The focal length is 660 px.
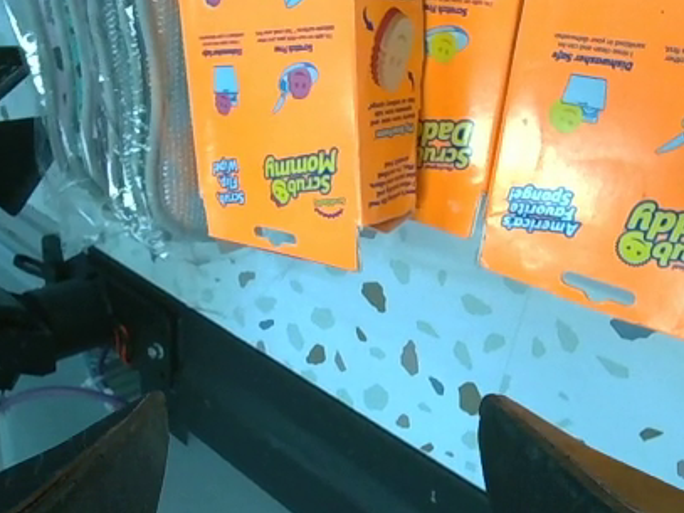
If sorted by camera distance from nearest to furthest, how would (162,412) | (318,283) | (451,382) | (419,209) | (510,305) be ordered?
1. (162,412)
2. (419,209)
3. (510,305)
4. (451,382)
5. (318,283)

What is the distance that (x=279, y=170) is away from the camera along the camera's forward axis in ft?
0.93

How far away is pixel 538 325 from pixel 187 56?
20.3 centimetres

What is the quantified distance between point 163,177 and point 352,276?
0.12 metres

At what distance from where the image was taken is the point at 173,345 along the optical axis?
0.52 metres

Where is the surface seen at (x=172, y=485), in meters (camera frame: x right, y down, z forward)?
(-0.154, 0.207, 0.579)

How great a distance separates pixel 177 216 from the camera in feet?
1.09

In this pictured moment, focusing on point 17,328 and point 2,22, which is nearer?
point 17,328

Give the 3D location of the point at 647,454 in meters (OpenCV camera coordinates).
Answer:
(0.137, 0.089, 0.290)

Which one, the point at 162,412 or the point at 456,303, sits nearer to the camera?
the point at 162,412

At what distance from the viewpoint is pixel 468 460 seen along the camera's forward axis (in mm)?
358

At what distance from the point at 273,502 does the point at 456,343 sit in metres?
0.22

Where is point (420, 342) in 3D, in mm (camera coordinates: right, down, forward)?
(43, 47, 361)

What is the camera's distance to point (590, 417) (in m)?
0.30

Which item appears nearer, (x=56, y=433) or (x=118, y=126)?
(x=118, y=126)

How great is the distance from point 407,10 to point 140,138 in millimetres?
148

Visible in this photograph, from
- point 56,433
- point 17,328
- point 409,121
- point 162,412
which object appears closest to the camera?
point 162,412

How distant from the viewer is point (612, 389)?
0.29 m

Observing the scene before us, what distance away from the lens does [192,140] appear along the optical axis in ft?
1.05

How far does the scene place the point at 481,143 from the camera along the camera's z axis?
0.27m

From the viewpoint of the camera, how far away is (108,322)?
0.55 m

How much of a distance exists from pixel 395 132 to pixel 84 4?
180mm

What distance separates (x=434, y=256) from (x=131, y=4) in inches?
7.34
